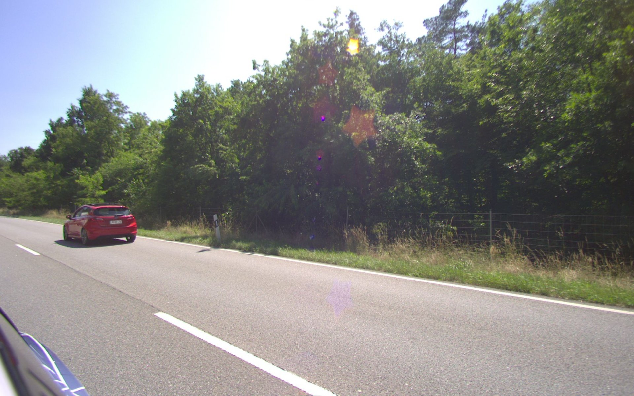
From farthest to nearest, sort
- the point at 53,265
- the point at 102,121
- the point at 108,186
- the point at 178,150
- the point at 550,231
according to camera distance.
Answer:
the point at 102,121 > the point at 108,186 > the point at 178,150 > the point at 550,231 > the point at 53,265

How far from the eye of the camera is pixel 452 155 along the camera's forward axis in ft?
45.8

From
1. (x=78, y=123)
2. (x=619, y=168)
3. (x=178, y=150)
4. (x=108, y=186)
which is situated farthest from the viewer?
(x=78, y=123)

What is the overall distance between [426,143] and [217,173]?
13.9 meters

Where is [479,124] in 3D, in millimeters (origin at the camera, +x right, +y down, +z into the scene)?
(7344, -3095, 14425)

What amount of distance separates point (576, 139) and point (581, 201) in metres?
3.17

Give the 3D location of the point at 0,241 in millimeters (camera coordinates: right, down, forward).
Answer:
(-12894, 1805, 13645)

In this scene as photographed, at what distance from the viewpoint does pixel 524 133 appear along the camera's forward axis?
543 inches

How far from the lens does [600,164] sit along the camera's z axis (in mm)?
8936

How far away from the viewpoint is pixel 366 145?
12.7 meters

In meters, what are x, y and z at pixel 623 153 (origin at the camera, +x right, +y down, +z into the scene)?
(9.12, -1.23, 9.65)

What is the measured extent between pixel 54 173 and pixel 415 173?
48308 millimetres

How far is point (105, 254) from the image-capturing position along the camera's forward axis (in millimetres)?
9704

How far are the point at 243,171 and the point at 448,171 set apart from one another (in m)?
12.0

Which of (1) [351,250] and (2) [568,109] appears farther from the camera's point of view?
(2) [568,109]

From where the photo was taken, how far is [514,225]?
44.8ft

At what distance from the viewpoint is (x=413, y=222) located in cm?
1295

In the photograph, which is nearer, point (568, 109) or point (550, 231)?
point (568, 109)

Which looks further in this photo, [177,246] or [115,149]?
[115,149]

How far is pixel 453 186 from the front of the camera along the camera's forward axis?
1488cm

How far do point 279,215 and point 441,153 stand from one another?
7.69m

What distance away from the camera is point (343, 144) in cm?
1362

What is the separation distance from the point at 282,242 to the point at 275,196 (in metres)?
2.90
